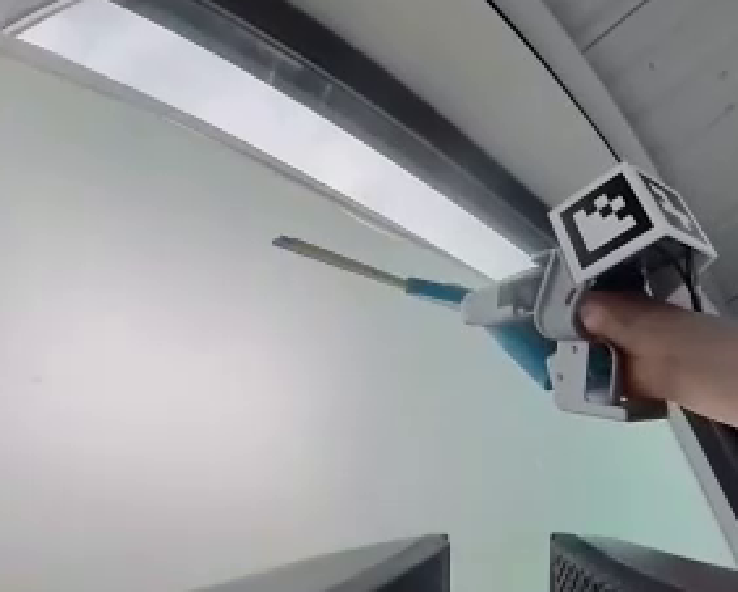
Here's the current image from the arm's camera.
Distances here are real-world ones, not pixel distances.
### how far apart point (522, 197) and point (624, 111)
64.1 cm

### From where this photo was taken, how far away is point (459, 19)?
88.1 cm

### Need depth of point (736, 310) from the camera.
237.3 cm

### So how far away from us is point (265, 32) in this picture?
84.9 cm

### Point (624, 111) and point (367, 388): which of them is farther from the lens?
point (624, 111)

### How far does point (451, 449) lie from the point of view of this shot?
38.2 cm

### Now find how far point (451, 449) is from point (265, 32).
93.7 cm

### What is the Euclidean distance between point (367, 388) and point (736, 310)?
360.8 cm

